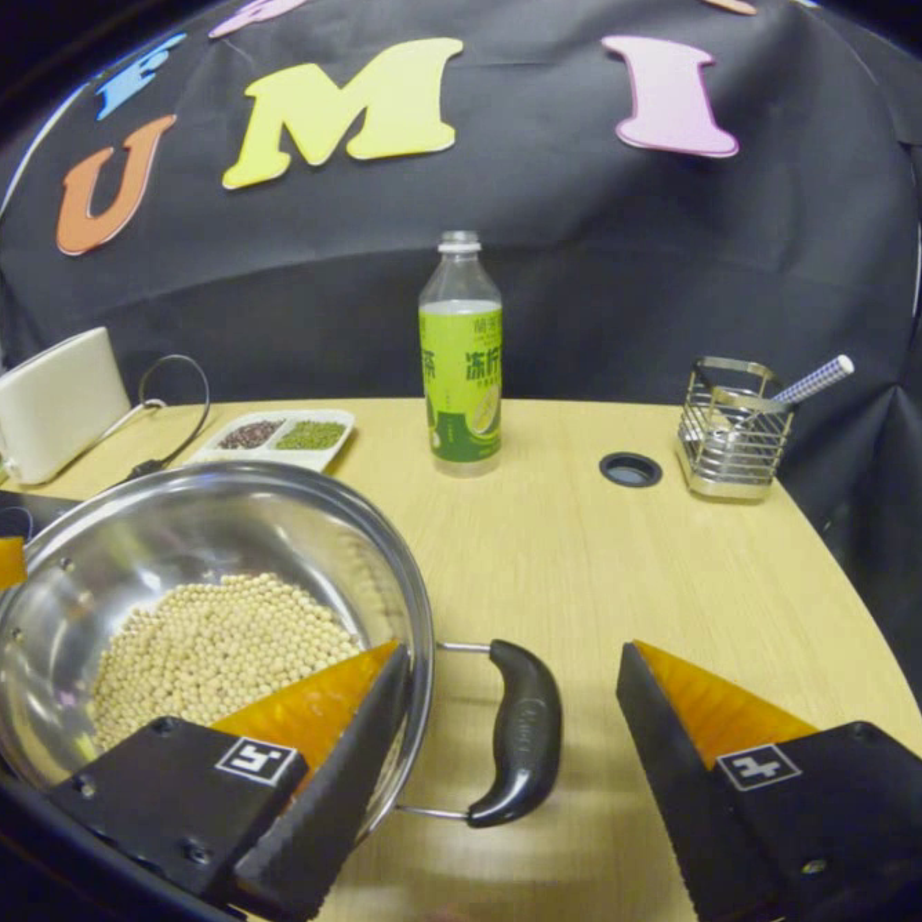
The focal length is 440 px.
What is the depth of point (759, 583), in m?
0.26
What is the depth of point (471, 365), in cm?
31.2
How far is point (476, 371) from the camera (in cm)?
31.6
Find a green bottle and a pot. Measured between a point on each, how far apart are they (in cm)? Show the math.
Green bottle: pixel (461, 297), depth ≈ 28.7 cm
Pot: pixel (203, 522), depth ≈ 23.0 cm
Gap across the image ≈ 23.7 cm
Depth gap = 28.7 - 23.0 = 5.7 cm
Straight-line distance = √(gap across the image² + depth gap²) = √(23.7² + 5.7²) = 24.4 cm
